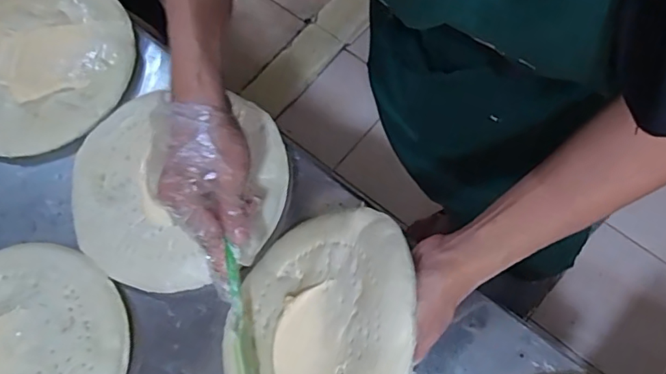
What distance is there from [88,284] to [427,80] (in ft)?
1.163

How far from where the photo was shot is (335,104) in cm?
145.2

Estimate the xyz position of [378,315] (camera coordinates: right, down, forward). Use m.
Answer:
(0.031, 0.085, 0.332)

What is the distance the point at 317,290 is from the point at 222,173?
0.114 metres

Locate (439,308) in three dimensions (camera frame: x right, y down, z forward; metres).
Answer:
(0.072, 0.082, 0.338)

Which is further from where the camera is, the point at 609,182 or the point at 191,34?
the point at 191,34

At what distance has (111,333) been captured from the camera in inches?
18.13

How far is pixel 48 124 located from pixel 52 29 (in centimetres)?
11.0

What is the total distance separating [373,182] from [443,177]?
0.692m

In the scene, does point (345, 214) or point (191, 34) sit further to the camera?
point (345, 214)

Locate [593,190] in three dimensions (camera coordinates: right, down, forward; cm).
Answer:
(16.9, 0.2, 32.0)

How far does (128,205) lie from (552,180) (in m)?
0.376

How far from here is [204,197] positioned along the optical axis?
1.315ft

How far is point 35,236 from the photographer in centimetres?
52.5

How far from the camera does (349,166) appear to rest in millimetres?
1362

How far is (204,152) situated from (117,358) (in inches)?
8.10

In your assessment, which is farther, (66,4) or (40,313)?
(66,4)

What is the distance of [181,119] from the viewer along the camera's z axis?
38.4cm

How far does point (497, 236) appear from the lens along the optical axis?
339mm

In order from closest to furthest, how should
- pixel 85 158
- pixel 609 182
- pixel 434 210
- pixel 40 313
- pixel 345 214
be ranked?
pixel 609 182
pixel 345 214
pixel 40 313
pixel 85 158
pixel 434 210

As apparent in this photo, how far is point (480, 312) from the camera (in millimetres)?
425

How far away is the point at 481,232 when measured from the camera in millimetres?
346

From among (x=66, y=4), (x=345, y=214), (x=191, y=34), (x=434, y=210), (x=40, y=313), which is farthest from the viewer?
(x=434, y=210)
